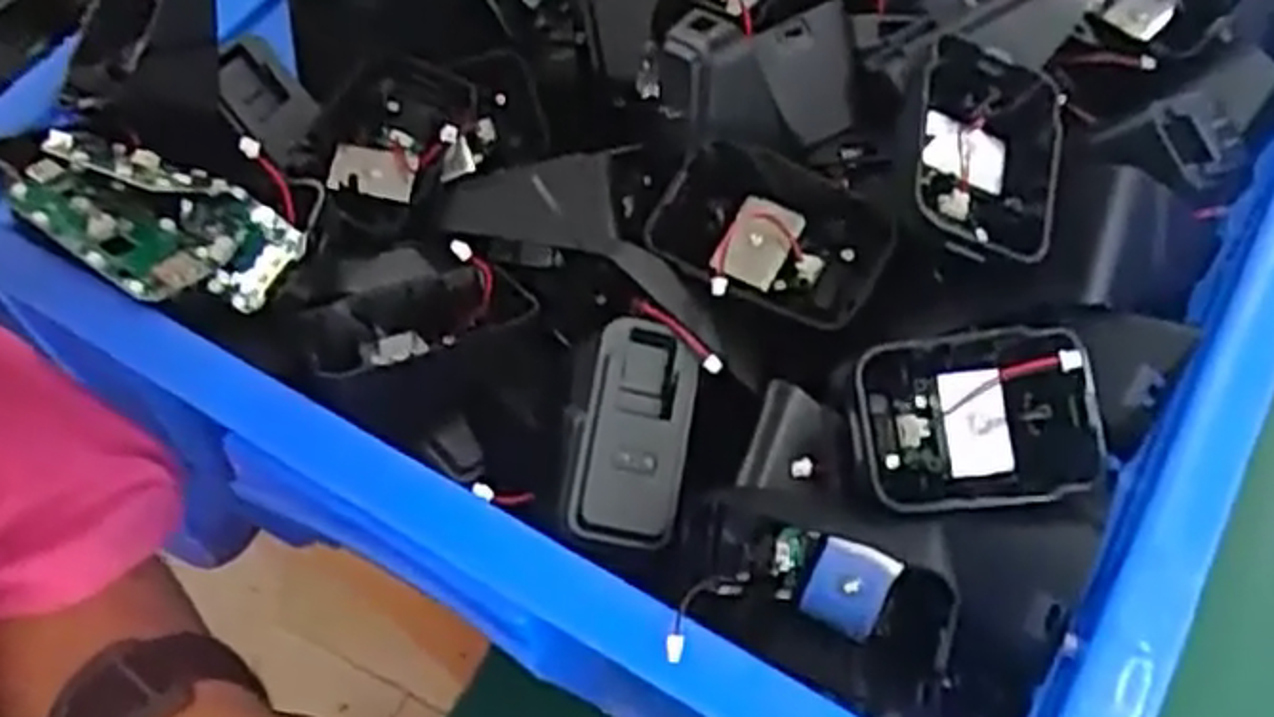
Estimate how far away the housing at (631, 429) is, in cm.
33.6
